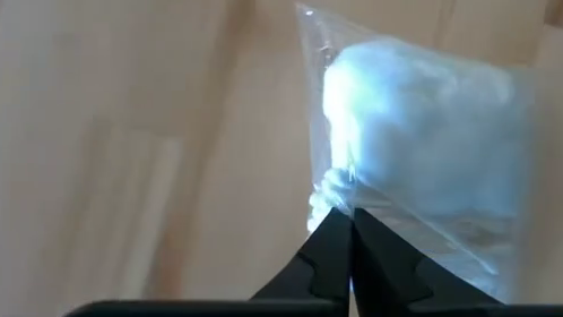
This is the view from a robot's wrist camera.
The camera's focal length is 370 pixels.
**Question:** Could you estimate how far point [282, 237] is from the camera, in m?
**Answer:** 0.143

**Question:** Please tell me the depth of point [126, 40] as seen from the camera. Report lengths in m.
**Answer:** 0.152

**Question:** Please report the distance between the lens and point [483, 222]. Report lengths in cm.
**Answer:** 14.0

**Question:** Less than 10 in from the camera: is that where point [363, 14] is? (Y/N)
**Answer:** Y

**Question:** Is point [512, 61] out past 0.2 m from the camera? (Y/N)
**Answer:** N

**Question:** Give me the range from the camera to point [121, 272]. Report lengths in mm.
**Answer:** 143

